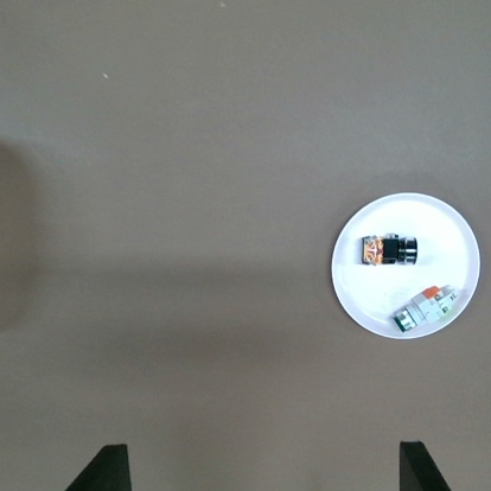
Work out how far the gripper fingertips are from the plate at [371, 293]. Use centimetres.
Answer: 44.9
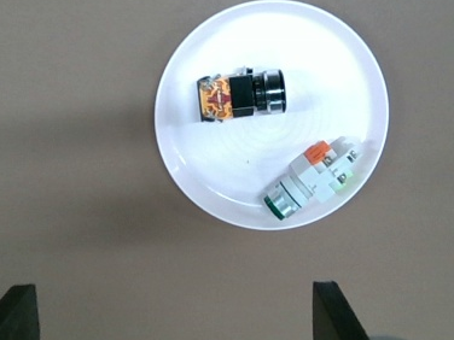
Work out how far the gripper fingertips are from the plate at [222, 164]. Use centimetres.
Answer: 22.9
